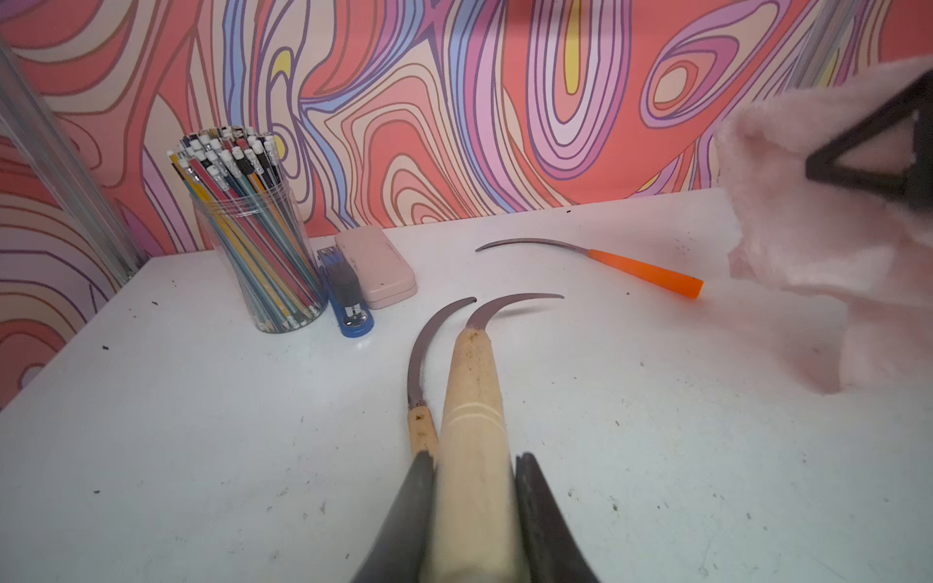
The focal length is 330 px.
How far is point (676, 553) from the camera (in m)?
0.21
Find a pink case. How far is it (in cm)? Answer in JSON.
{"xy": [384, 272], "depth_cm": 40.8}
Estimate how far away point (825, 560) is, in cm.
20.8
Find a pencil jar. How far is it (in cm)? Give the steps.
Location: (257, 235)
Opposite edges: (242, 197), (286, 330)
Size in pixels = √((286 − 242)² + (330 − 197)²) = 140 px
True size ≈ 14.4 cm
Depth = focal length × true size / size in pixels = 330 × 14.4 / 140 = 33.9 cm
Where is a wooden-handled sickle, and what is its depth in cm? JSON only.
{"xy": [474, 547], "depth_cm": 6.2}
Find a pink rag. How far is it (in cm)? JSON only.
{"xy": [834, 241], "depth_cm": 22.5}
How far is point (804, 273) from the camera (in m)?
0.24
